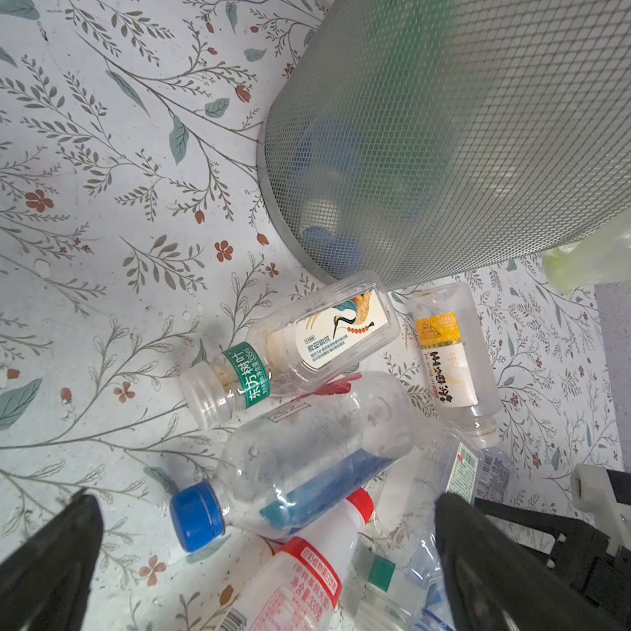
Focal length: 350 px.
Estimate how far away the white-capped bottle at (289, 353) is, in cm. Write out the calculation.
True size ≈ 5.7 cm
Edges: (268, 315), (310, 391)
Apparent size = √((310 − 268)² + (391 − 315)²) = 87 px
Depth = focal length × true size ÷ apparent size = 350 × 5.7 ÷ 87 = 22.9 cm
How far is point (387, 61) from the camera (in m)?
0.195
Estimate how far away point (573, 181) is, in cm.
16.4
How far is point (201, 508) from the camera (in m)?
0.197
